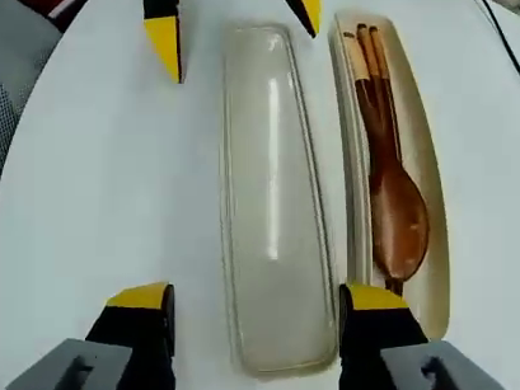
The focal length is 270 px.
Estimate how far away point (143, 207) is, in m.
0.14
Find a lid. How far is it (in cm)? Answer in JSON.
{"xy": [270, 188], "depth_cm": 14.7}
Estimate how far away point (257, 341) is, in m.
0.12
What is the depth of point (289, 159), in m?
0.15
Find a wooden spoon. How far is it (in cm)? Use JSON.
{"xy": [399, 214], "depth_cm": 12.4}
